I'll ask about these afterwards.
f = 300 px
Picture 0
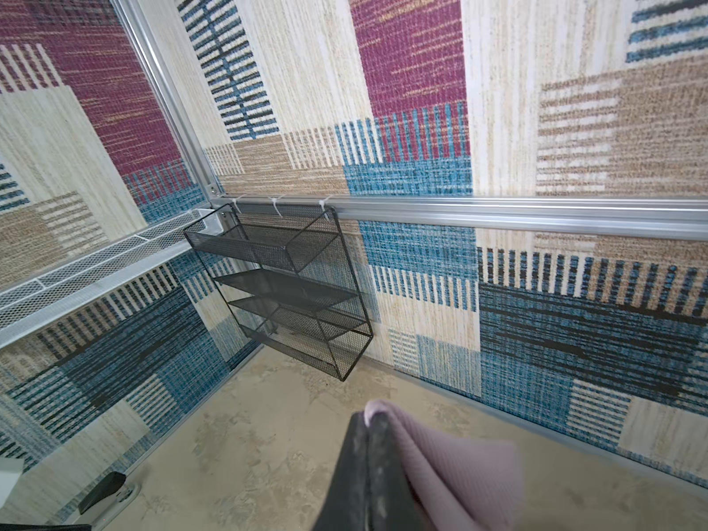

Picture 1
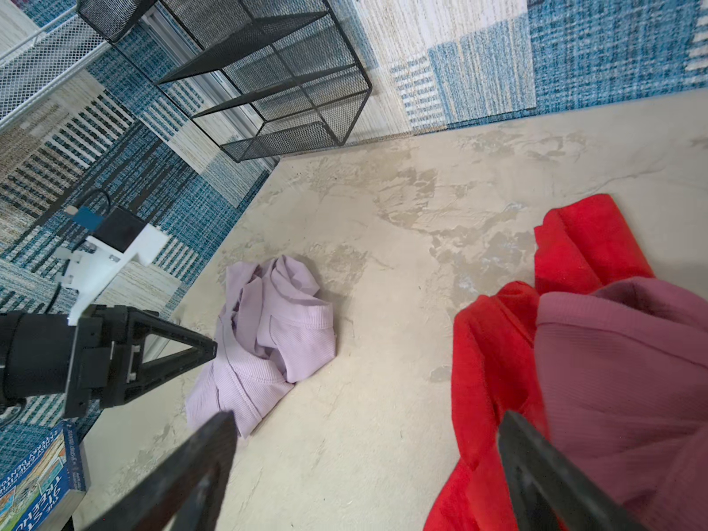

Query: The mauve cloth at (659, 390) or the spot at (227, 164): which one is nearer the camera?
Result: The mauve cloth at (659, 390).
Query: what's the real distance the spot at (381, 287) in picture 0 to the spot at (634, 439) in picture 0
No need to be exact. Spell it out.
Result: Four hundred fifty-seven millimetres.
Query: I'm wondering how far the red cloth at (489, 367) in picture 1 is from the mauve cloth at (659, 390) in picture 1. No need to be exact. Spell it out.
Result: Seventy-one millimetres.
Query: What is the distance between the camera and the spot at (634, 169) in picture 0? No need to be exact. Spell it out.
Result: Two hundred eighty-eight millimetres.
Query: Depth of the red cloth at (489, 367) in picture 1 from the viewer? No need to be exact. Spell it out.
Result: One hundred seventy-one millimetres.
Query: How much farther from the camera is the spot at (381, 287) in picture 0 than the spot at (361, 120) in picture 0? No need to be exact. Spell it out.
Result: One hundred seventy-four millimetres.
